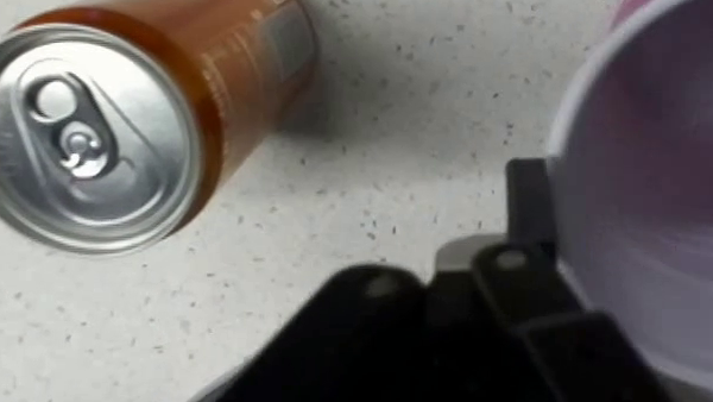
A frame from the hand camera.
How far into the scene is point (0,177), counting from the camera?
approx. 20.8 centimetres
Is it point (140,183) or point (523,284) that's farther from the camera?
point (140,183)
Find the real distance, not the image one, between point (131,224) and point (334,57).
approx. 10.9 centimetres
i need the depth for point (399,156)
approx. 29.9 centimetres
